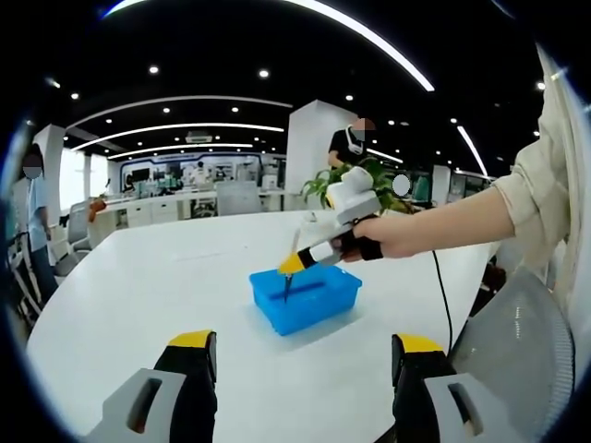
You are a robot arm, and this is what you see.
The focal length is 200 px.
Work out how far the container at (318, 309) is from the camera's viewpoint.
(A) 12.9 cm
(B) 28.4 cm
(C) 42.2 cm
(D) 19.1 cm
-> B
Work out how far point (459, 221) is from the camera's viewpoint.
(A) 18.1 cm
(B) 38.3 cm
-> A
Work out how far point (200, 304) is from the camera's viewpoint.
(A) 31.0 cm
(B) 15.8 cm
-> A
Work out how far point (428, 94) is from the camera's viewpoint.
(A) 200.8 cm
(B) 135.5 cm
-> A
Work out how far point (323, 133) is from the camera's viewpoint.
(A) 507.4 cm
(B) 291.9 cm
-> B
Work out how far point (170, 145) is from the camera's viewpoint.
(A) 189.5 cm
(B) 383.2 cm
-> B
